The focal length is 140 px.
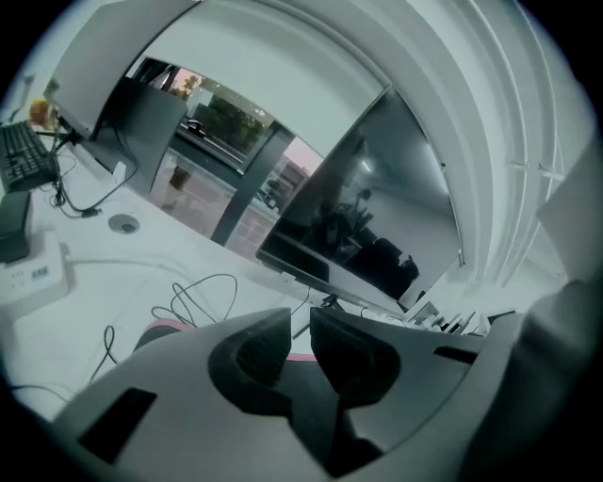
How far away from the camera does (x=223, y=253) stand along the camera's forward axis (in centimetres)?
34.2

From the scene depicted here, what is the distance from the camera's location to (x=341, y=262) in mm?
270

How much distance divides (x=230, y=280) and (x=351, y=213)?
0.278 m

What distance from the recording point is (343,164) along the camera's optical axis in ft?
0.625

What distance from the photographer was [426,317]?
0.894 m

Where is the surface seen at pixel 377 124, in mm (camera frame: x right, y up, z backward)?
(116, 175, -169)

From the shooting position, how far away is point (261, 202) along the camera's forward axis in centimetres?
63.7

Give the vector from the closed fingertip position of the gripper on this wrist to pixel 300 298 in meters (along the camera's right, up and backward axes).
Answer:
(-0.012, -0.118, -0.279)

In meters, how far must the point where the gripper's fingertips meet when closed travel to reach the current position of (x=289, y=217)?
0.136

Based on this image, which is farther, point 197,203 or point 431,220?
point 197,203

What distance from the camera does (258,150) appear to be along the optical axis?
1.812ft

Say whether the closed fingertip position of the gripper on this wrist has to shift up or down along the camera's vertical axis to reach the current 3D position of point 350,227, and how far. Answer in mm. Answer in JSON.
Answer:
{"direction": "up", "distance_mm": 73}

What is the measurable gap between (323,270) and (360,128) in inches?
9.78

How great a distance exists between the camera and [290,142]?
1.817 feet

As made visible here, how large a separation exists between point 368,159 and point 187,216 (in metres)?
0.823

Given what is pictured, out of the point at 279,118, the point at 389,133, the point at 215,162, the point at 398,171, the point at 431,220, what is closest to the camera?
the point at 389,133

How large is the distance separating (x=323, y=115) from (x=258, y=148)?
0.317 meters

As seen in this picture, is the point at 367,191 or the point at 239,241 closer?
the point at 367,191

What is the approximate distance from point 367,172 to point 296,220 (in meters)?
0.136

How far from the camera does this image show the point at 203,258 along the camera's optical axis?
0.278 metres

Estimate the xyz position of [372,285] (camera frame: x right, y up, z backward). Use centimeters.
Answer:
(17.7, -11.7, -32.6)

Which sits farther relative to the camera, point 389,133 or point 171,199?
point 171,199

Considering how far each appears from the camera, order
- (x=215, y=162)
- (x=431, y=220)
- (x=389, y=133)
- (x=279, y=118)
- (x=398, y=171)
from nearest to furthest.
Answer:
(x=389, y=133)
(x=398, y=171)
(x=431, y=220)
(x=279, y=118)
(x=215, y=162)

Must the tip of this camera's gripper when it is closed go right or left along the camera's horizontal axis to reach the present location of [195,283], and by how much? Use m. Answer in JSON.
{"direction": "left", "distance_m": 0.197}

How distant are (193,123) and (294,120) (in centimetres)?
58.0

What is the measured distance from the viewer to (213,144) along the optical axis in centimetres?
52.6

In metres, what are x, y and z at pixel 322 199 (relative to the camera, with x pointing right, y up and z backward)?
(0.032, 0.060, -0.209)
